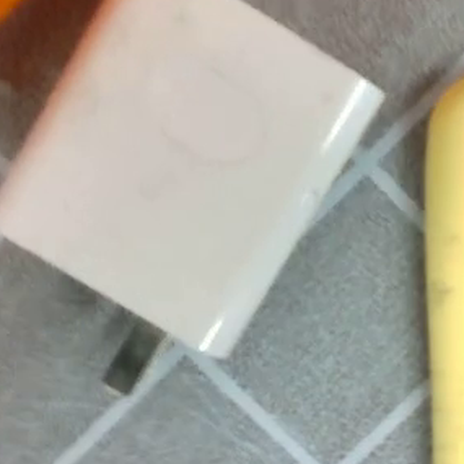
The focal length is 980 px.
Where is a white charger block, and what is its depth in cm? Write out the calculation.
Position in the image: (189, 144)
Edges: (99, 290), (264, 15)
Span in the image = √((264 - 99)² + (290 - 15)²) = 321 px
Real span ≈ 4.9 cm
Depth = focal length × real span / span in the image = 980 × 4.9 / 321 = 15.0 cm
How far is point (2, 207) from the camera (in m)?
0.155
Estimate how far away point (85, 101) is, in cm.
15.3
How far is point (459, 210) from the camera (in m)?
0.173
